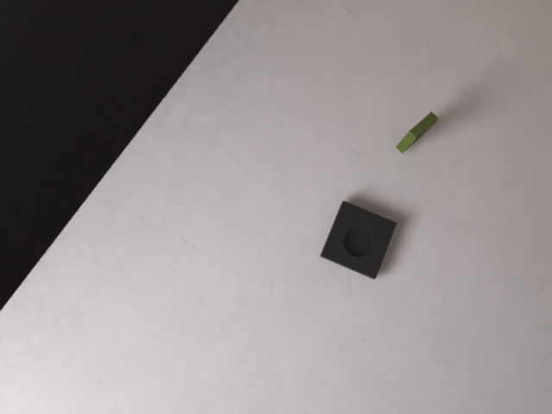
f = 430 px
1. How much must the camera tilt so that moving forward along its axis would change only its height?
about 11 degrees
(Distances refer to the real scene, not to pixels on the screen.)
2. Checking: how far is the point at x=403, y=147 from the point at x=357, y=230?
about 119 mm
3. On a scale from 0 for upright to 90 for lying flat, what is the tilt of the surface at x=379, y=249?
about 90 degrees
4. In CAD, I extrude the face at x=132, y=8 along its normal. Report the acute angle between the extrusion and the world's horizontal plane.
about 0 degrees
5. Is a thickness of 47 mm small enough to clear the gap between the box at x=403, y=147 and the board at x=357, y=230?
yes
